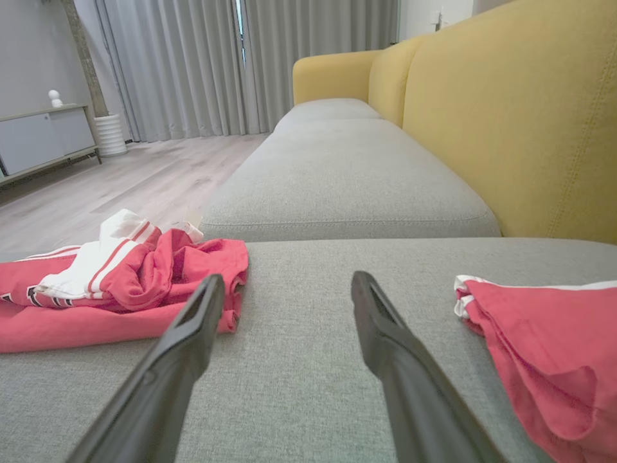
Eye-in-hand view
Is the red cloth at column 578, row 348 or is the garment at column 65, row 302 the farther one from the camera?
The garment sits farther back.
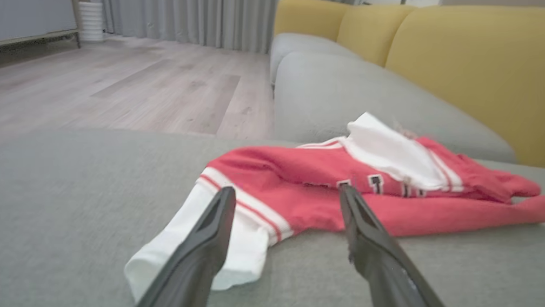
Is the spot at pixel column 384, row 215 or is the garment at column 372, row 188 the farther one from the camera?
The garment at column 372, row 188 sits farther back.
